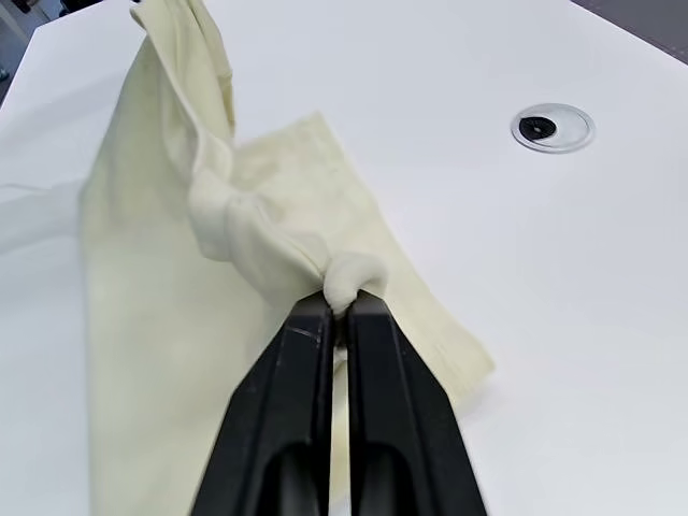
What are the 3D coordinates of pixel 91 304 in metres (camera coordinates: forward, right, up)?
(0.226, -0.175, -0.021)

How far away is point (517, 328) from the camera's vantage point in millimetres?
184

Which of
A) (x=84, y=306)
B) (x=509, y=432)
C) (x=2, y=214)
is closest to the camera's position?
(x=509, y=432)

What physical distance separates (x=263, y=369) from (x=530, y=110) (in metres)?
0.297

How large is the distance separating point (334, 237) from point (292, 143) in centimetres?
11.0

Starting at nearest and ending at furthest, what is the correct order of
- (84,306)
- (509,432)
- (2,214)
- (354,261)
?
(354,261) < (509,432) < (84,306) < (2,214)

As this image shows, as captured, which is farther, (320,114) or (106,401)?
(320,114)

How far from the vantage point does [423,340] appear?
7.15 inches

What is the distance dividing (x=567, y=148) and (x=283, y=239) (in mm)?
244

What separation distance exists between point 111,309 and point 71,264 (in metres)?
0.072

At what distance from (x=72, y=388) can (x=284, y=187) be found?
0.194 metres

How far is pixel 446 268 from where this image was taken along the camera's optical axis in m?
0.209

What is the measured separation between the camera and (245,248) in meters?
0.103

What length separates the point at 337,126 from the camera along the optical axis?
0.935 feet

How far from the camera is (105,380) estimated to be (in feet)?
0.652

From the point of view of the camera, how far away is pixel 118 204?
0.261 m

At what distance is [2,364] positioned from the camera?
0.732 feet

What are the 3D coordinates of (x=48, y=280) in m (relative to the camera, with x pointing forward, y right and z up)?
(0.253, -0.230, -0.004)

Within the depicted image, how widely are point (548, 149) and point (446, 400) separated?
0.252m

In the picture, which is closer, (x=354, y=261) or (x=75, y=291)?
(x=354, y=261)

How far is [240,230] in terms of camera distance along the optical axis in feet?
0.334

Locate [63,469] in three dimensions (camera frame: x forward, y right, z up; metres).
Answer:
(0.183, -0.160, -0.111)

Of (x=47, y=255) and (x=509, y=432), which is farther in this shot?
(x=47, y=255)
